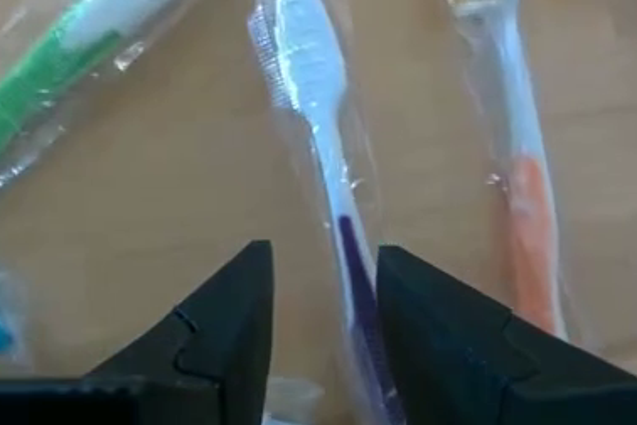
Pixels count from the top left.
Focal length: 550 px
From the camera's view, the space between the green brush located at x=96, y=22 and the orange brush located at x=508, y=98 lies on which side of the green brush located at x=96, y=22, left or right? right
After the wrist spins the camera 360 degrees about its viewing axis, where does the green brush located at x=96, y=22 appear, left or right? left
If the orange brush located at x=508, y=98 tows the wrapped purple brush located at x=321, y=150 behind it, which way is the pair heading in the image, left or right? right
